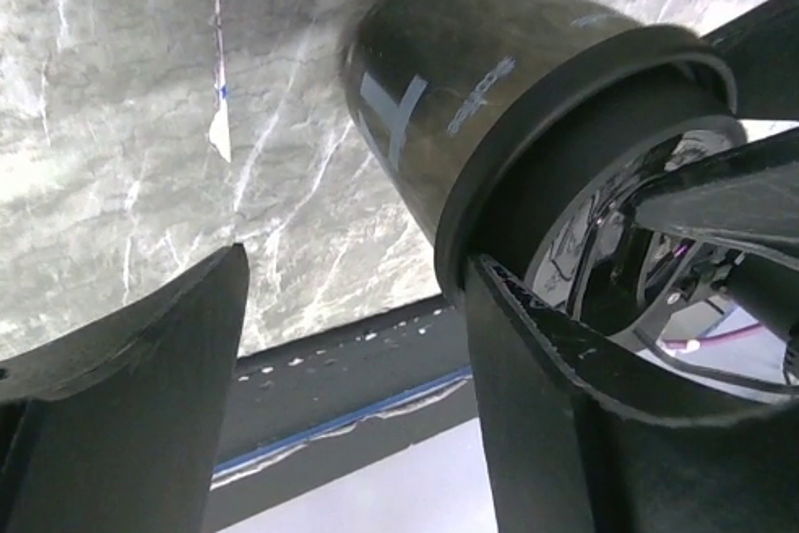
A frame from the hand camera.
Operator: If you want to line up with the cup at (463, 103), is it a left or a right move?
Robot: Right.
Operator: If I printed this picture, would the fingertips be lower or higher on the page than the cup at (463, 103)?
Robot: Lower.
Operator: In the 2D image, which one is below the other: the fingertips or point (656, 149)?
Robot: The fingertips.
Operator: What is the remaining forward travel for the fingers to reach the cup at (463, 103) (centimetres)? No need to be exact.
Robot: 3cm.
